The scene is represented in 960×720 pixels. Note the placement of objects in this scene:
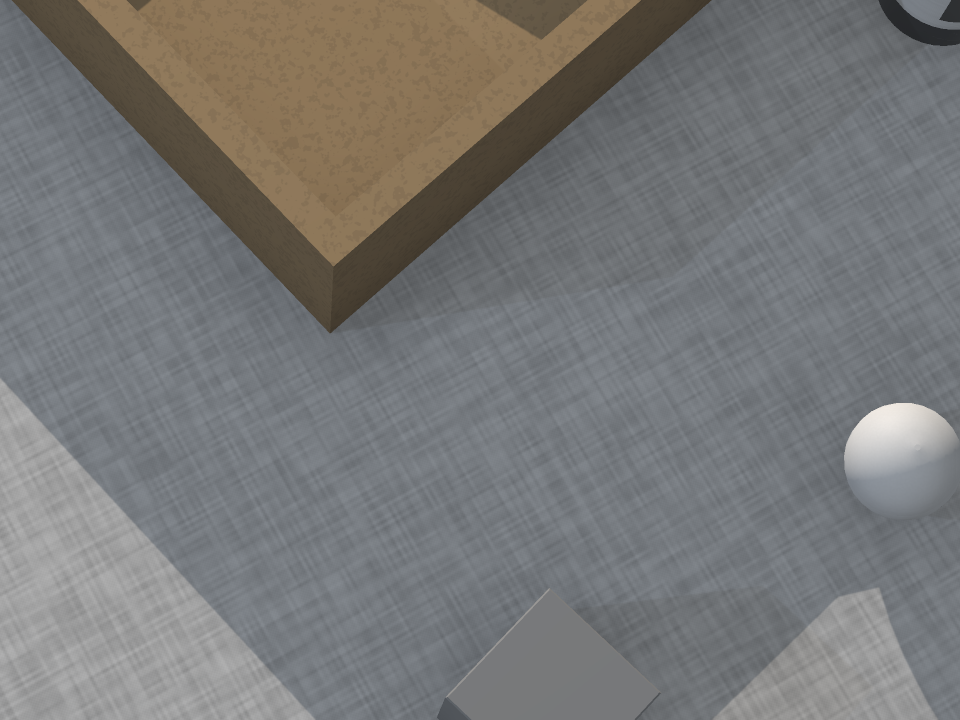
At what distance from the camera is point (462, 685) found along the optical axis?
76.7 centimetres

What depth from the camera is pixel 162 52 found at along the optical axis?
790 mm

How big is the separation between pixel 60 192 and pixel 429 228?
0.131m

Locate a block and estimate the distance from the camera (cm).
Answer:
(550, 674), 77.0 cm

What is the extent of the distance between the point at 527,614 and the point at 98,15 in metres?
0.238

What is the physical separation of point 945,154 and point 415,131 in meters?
0.192

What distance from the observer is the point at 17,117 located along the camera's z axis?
859mm

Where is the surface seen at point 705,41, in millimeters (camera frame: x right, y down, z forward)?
(82, -116, 887)

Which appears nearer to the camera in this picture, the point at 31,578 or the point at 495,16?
the point at 31,578

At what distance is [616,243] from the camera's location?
0.863 meters

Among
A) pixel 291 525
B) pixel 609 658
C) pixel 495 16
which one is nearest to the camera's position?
pixel 609 658

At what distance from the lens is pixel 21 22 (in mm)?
869

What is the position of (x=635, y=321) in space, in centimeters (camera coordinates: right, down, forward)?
(5.4, -1.3, 85.5)

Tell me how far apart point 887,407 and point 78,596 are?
279 millimetres

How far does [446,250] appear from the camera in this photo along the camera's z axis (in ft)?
2.813

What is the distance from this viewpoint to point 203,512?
82.6 centimetres

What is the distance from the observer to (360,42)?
873 mm

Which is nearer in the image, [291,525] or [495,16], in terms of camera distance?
[291,525]
